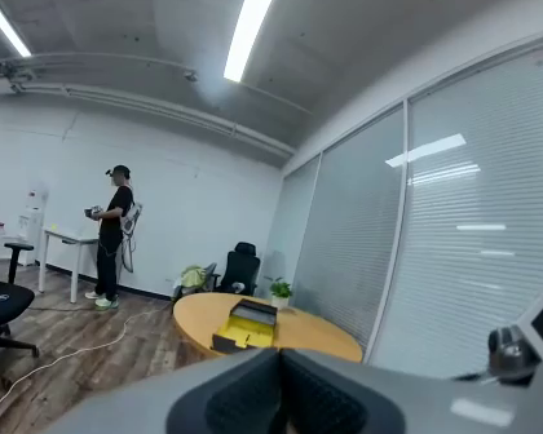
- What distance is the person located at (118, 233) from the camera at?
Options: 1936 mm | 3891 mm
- 1936 mm
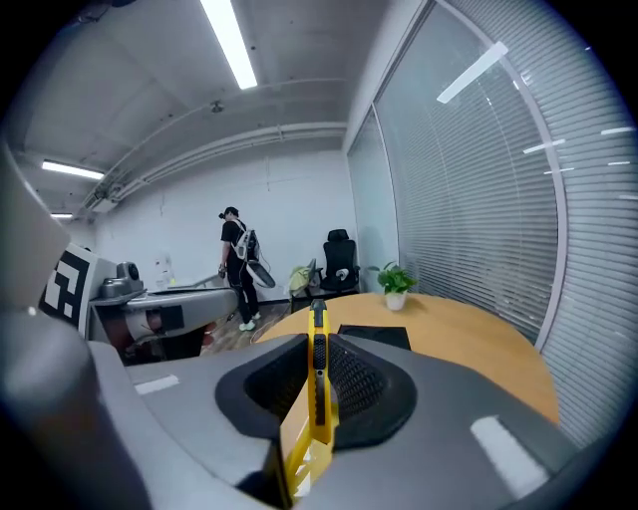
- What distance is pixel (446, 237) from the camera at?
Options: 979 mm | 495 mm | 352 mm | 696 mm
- 696 mm
